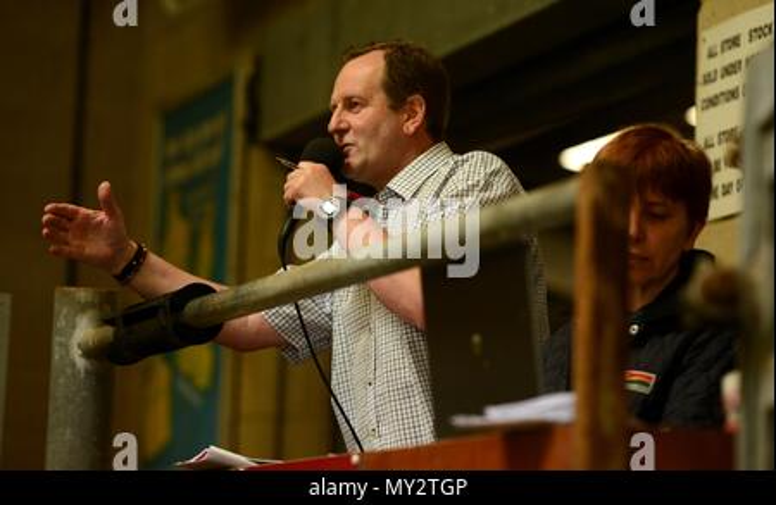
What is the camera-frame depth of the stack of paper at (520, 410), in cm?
266.4
